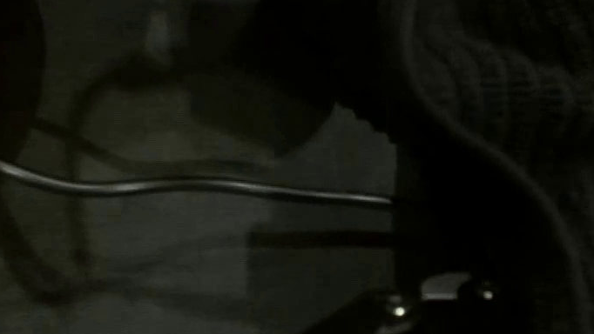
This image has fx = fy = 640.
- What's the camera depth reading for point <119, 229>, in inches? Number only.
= 9.3
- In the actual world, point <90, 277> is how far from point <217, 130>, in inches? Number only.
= 2.7
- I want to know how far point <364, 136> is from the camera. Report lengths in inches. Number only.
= 8.4
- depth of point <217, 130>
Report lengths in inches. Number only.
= 9.1
